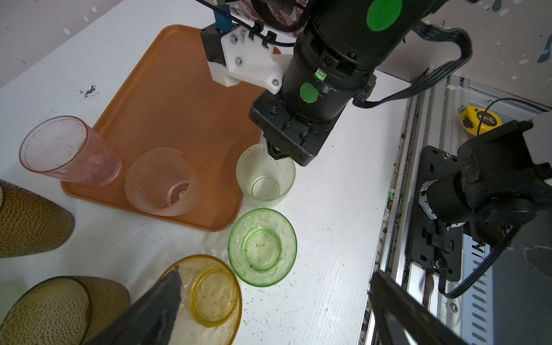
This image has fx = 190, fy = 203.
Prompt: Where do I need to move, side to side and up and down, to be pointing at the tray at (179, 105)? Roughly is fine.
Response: 0.17m to the left and 0.02m up to line up with the tray at (179, 105).

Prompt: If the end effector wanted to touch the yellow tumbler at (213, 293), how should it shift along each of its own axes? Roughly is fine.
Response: In the tool frame, the offset from the fingertips to the yellow tumbler at (213, 293) is 0.08m to the left, 0.16m down and 0.09m forward.

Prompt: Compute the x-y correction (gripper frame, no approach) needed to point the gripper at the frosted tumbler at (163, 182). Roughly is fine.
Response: Aligning the claw with the frosted tumbler at (163, 182) in the gripper's own frame takes 0.15m to the left and 0.05m down.

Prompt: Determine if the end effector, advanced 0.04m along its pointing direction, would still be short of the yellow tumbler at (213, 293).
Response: Yep

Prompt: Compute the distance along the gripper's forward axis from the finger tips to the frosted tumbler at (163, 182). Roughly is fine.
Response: 0.18m ahead.

